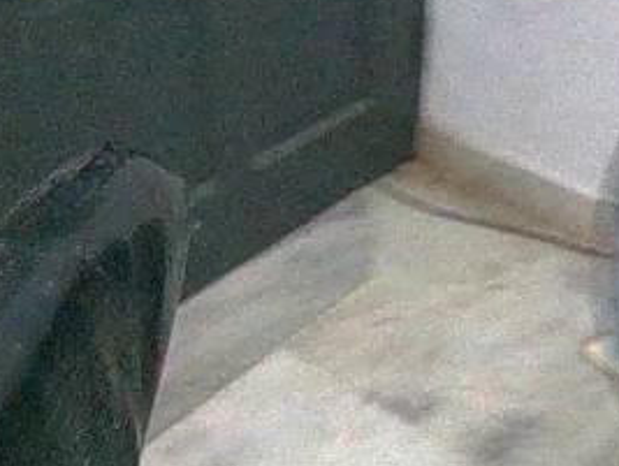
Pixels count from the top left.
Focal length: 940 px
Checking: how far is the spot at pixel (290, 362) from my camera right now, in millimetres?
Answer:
1200 mm or so.
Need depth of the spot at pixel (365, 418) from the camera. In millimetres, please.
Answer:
Somewhere near 1127 mm.
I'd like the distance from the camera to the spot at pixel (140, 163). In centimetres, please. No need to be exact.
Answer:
About 9 cm from the camera.
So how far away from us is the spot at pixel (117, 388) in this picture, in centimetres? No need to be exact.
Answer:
It's 8 cm away.
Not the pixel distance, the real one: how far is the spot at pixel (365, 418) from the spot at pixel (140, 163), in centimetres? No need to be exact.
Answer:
Just about 106 cm.
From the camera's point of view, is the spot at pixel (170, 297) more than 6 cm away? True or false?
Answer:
true
